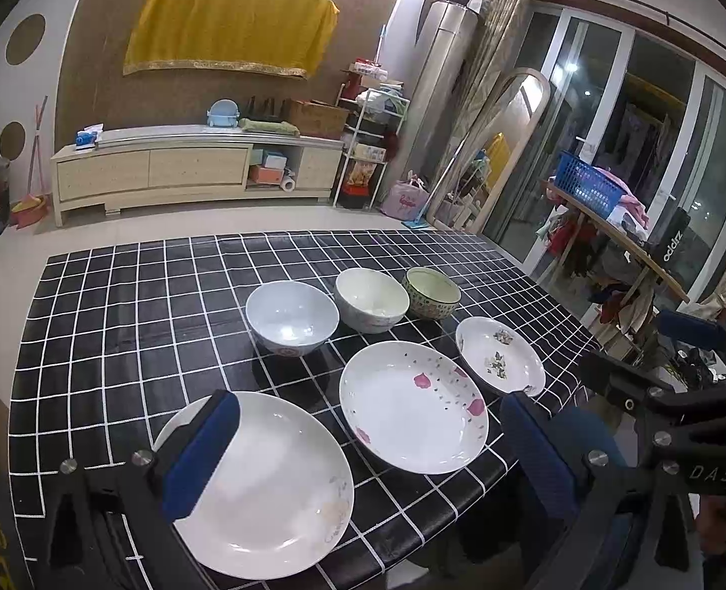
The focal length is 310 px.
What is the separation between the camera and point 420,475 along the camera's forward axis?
0.281 metres

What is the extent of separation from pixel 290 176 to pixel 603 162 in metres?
2.574

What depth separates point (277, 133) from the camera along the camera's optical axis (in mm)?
1498

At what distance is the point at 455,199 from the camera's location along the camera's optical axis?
2.329 m

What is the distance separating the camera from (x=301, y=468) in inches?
9.92

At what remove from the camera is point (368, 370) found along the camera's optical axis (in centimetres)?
36.4

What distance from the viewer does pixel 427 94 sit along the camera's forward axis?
5.607ft

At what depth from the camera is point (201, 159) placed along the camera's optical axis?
130.5 centimetres

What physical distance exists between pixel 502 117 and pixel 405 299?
98.62 inches

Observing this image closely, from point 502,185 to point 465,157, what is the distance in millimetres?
392

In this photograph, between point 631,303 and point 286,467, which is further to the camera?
point 631,303

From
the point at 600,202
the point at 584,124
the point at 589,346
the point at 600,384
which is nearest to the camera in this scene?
the point at 600,384

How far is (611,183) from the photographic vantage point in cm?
70.8

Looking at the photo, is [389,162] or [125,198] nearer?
[125,198]

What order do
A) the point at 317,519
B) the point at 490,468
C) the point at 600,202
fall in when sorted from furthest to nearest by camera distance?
the point at 600,202 > the point at 490,468 > the point at 317,519

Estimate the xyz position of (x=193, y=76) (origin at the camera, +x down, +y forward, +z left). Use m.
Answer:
(-1.229, 1.200, 0.948)

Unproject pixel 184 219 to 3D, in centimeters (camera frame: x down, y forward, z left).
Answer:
(-38.4, 133.6, 89.9)

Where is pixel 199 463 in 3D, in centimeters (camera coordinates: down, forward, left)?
(5.1, 7.4, 5.0)

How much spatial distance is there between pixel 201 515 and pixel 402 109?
2.101 metres

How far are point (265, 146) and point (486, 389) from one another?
1654mm

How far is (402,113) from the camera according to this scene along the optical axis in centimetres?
173.8

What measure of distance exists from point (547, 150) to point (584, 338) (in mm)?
1836

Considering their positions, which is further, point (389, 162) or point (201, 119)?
point (389, 162)
